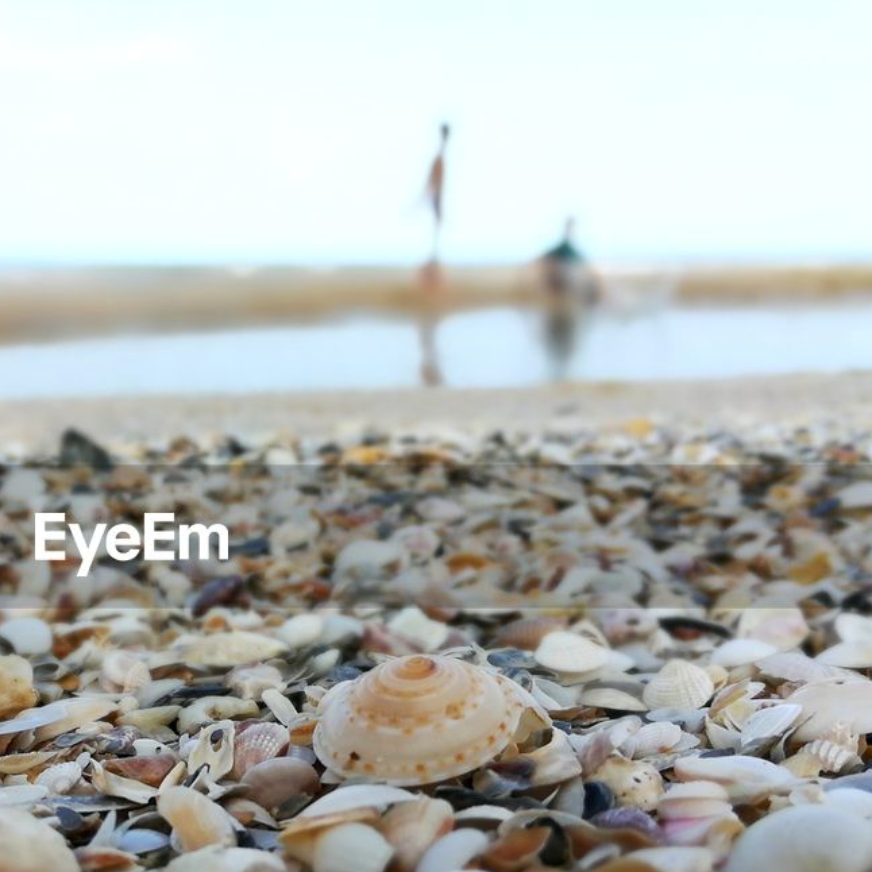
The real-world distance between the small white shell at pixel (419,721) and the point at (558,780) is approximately 23 mm.
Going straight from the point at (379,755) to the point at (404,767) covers 4 mm.
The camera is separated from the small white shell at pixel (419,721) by 291 mm.
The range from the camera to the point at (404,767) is 289 mm.
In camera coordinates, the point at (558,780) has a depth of 289 mm.
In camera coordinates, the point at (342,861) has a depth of 267 mm.
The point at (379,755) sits 290 mm from the camera.
